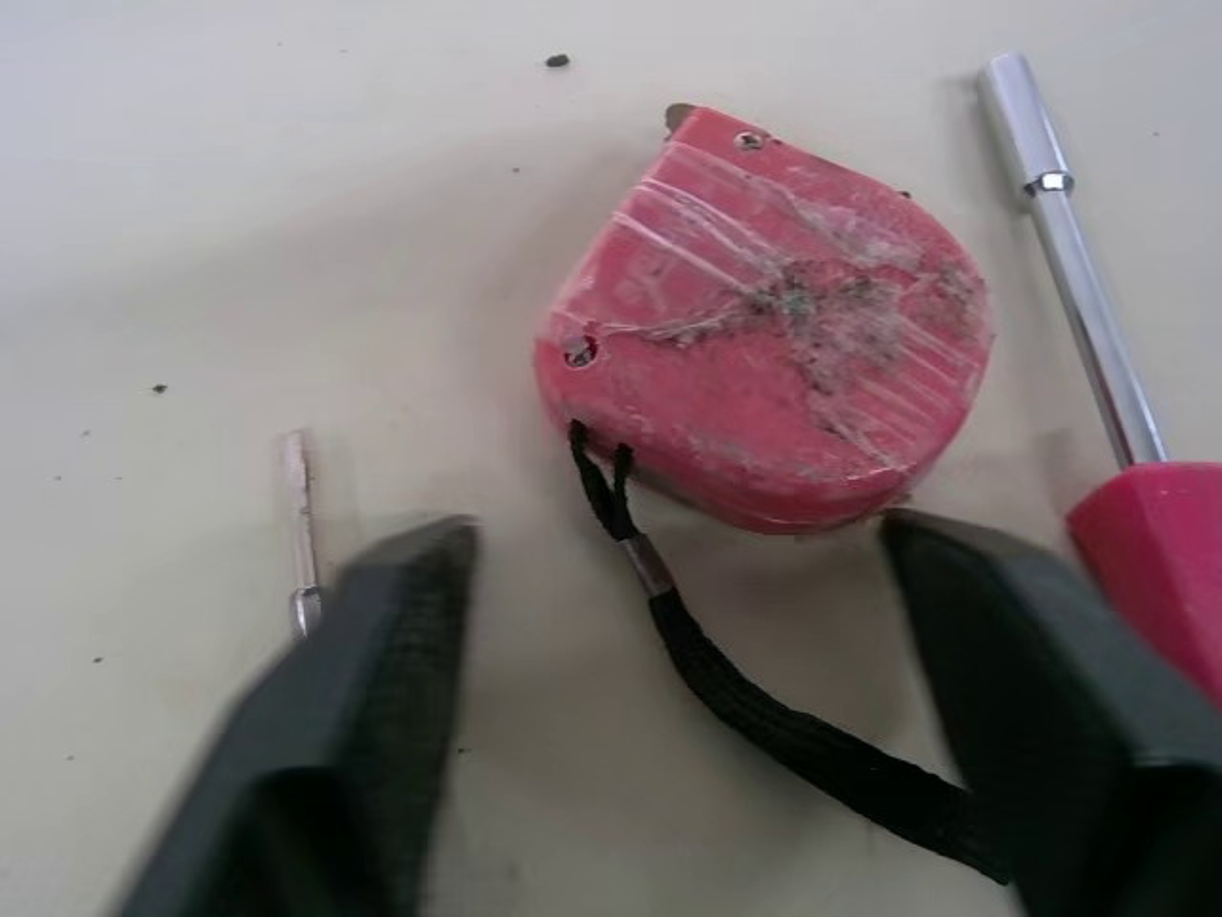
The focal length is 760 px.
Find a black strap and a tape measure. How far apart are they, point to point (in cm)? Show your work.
Black strap: at (766, 709), depth: about 9.5 cm
Tape measure: at (774, 375), depth: about 10.1 cm
Offset in the image plane: about 4.3 cm
Depth offset = 10.1 - 9.5 = 0.6 cm
Distance = sqrt(offset in the image plane^2 + depth offset^2) = sqrt(4.3^2 + 0.6^2) = 4.3 cm
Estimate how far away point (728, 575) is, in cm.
10.6
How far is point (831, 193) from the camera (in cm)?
11.4
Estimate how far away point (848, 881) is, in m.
0.089
